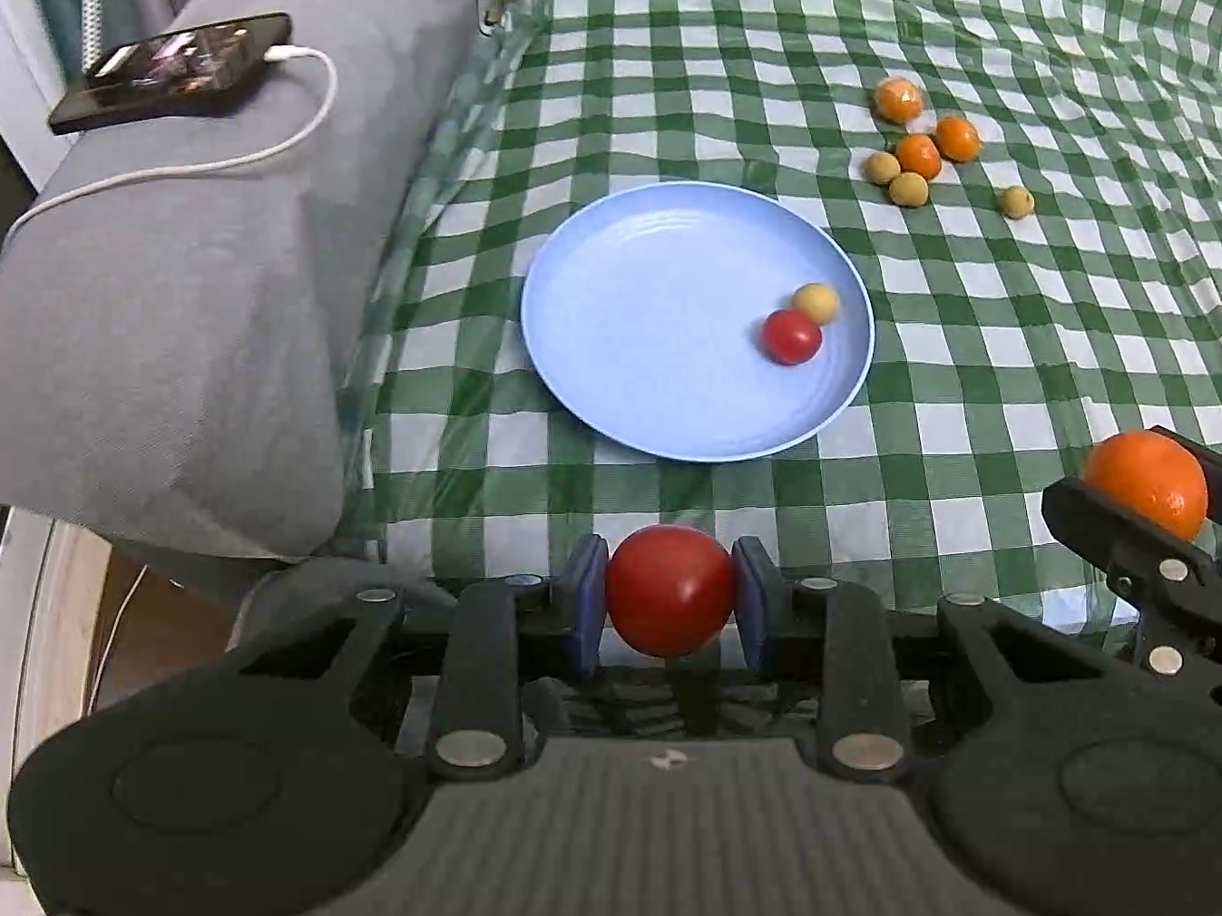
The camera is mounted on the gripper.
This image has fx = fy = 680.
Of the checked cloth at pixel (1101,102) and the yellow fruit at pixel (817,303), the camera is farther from the checked cloth.
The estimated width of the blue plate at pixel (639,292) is 20 centimetres.
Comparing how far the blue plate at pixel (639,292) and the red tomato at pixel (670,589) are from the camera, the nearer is the red tomato.
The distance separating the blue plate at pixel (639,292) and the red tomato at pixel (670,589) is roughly 28 centimetres.
